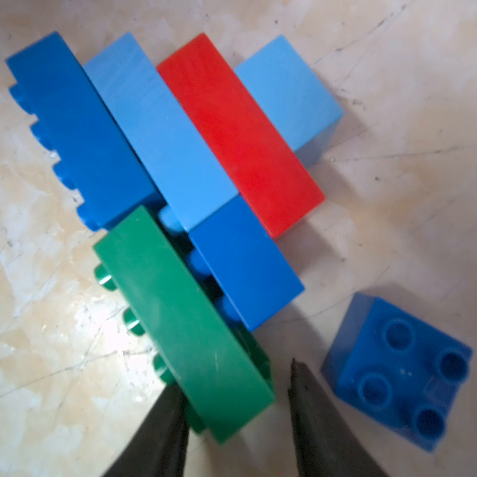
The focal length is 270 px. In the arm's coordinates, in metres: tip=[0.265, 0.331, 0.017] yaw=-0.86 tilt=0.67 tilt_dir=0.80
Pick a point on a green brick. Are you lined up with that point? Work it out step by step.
Green brick: pixel (184, 330)
Spot straight below the gripper: (239, 387)
Gap right in the image ≈ -0.015 m
Gap up in the image ≈ 0.021 m
Image right, in the arm's axes = (cos(yaw), sin(yaw)) = (cos(-0.86), sin(-0.86)) = (0.652, -0.758)
Image up, in the arm's axes = (-sin(yaw), cos(yaw)) = (0.758, 0.652)
Move = gap right × image right + gap up × image up = -0.015 × (0.652, -0.758) + 0.021 × (0.758, 0.652) = (0.006, 0.025) m
New position = tip + move = (0.265, 0.331) + (0.006, 0.025) = (0.271, 0.356) m
Distance to move = √(0.006² + 0.025²) = 0.026 m
Lined up (within 0.02 m)? 0.026 ≥ 0.02, so no
